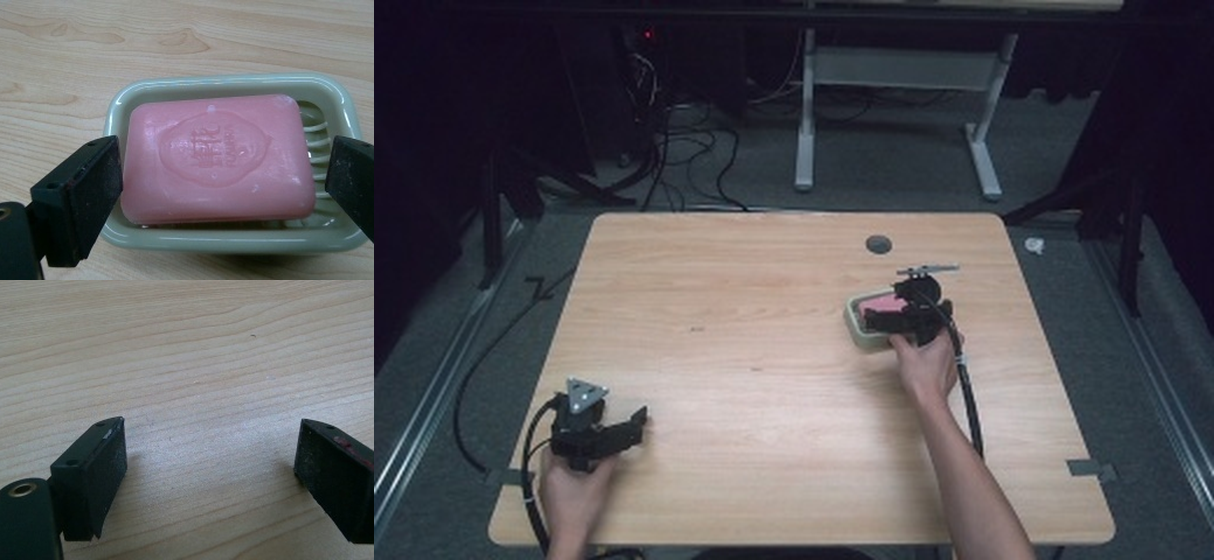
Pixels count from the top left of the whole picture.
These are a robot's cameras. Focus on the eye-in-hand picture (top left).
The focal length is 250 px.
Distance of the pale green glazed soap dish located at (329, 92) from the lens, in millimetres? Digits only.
121
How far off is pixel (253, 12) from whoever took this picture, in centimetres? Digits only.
19.5
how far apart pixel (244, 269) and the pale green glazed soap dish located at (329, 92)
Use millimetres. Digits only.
97
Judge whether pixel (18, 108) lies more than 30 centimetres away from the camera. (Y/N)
N.
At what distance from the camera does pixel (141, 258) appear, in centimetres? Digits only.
13.3
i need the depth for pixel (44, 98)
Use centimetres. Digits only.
18.7
